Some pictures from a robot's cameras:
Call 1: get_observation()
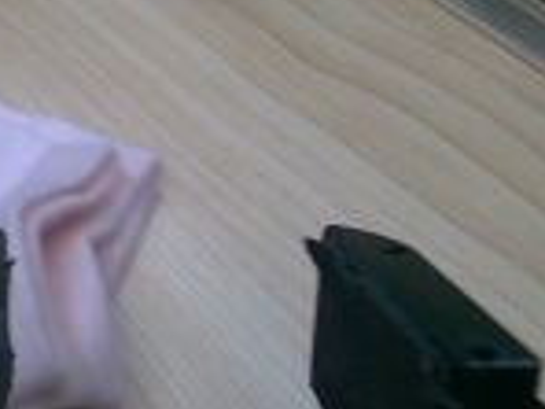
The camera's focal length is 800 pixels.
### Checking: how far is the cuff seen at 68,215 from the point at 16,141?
2.2 centimetres.

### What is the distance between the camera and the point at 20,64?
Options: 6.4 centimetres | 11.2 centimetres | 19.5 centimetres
19.5 centimetres

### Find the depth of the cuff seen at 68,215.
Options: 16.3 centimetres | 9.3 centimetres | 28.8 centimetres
16.3 centimetres

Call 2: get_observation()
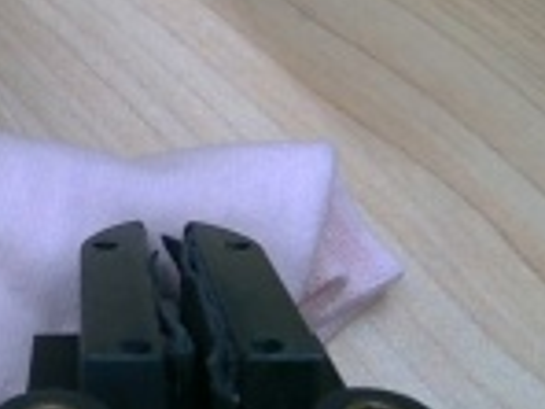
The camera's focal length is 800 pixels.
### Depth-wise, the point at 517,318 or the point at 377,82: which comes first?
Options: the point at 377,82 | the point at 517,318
the point at 517,318

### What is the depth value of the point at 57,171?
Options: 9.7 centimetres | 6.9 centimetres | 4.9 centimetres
9.7 centimetres

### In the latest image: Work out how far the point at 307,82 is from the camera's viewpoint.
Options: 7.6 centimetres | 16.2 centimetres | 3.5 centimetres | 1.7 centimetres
16.2 centimetres

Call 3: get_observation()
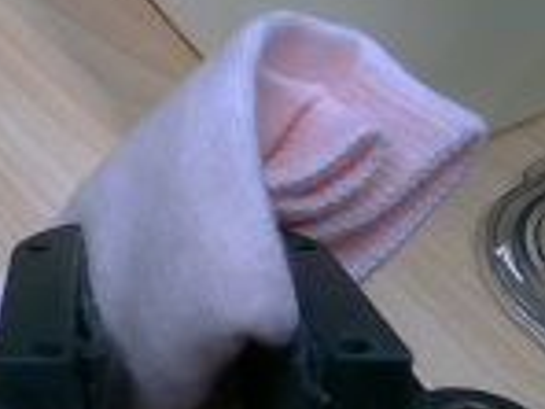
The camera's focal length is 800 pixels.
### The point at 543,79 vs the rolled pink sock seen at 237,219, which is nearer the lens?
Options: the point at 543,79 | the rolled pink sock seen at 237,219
the rolled pink sock seen at 237,219

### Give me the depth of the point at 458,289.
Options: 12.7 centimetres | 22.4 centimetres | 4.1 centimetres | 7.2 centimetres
22.4 centimetres

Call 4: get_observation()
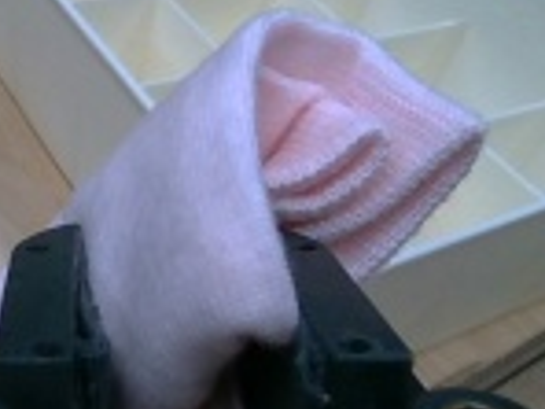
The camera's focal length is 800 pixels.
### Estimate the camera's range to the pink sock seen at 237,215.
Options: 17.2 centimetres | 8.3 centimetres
8.3 centimetres

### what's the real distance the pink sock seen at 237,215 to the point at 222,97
1.5 centimetres.

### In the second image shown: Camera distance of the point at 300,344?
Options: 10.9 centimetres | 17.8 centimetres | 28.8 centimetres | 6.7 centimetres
6.7 centimetres

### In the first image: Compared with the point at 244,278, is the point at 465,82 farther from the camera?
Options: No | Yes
Yes

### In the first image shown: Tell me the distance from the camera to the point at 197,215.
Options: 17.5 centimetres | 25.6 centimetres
17.5 centimetres

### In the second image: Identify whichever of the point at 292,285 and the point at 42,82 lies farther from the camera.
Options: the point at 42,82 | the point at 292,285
the point at 42,82

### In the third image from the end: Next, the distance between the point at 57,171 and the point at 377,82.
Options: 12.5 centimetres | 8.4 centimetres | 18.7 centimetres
8.4 centimetres

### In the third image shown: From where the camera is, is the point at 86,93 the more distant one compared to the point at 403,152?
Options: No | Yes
Yes

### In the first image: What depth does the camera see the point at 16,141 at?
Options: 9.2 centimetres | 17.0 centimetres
17.0 centimetres

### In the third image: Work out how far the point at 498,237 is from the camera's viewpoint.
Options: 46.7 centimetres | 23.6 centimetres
23.6 centimetres

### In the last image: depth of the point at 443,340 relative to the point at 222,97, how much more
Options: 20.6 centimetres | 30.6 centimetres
20.6 centimetres

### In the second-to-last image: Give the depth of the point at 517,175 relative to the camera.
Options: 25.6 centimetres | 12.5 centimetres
25.6 centimetres

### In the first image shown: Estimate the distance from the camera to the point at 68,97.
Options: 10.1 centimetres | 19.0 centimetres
19.0 centimetres

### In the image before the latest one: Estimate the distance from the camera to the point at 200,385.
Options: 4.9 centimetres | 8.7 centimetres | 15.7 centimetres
8.7 centimetres

